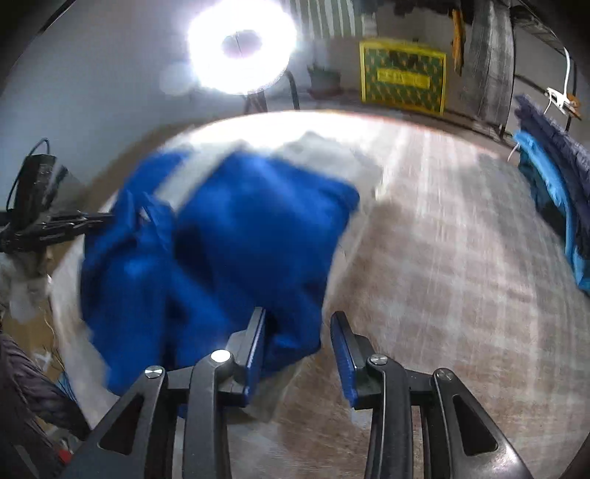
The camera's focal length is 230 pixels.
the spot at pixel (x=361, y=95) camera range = 0.73 metres.
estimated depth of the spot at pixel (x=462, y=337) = 0.11 metres.
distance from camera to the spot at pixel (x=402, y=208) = 0.19 metres.
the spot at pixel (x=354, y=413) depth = 0.10 metres.
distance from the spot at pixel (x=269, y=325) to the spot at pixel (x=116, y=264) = 0.17 metres.
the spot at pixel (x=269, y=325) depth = 0.11 metres.
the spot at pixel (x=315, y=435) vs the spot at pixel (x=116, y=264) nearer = The spot at pixel (x=315, y=435).
